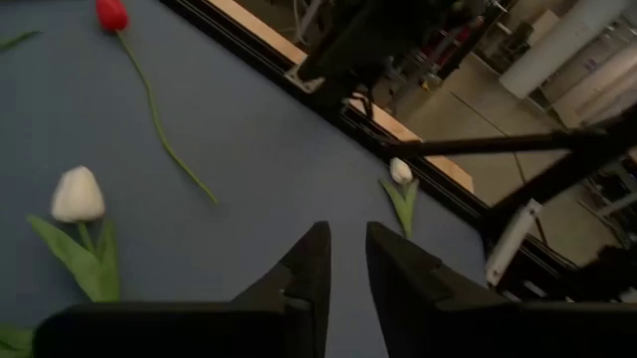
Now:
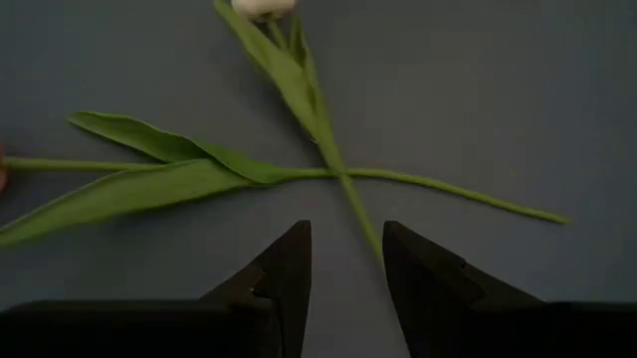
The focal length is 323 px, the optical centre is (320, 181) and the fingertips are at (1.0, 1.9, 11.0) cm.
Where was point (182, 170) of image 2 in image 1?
out of view
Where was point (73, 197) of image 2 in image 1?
out of view
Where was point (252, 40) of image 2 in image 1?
[58, 243]
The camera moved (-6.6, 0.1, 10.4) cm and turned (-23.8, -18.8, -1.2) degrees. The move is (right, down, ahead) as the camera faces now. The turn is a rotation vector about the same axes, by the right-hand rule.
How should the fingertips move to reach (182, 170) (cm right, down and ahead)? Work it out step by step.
Same point in image 1: out of view, so can't triangulate
Estimated depth ≈ 14.1 cm
Right of the camera = (x − centre x) × depth / focal length = (182 − 320) × 14.1 / 323 = -6.0 cm
Down from the camera = (y − centre y) × depth / focal length = (170 − 181) × 14.1 / 323 = -0.5 cm
From the fingertips = (right, down, depth) − fingertips = (-6.0, -0.5, 14.1) − (1.0, 1.9, 11.0) = (-7.0, -2.4, 3.1) cm
Between the fingers? no
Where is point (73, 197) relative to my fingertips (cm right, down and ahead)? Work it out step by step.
Same point in image 1: out of view, so can't triangulate
Estimated depth ≈ 12.3 cm
Right of the camera = (x − centre x) × depth / focal length = (73 − 320) × 12.3 / 323 = -9.4 cm
Down from the camera = (y − centre y) × depth / focal length = (197 − 181) × 12.3 / 323 = 0.6 cm
From the fingertips = (right, down, depth) − fingertips = (-9.4, 0.6, 12.3) − (1.0, 1.9, 11.0) = (-10.4, -1.3, 1.3) cm
Between the fingers? no
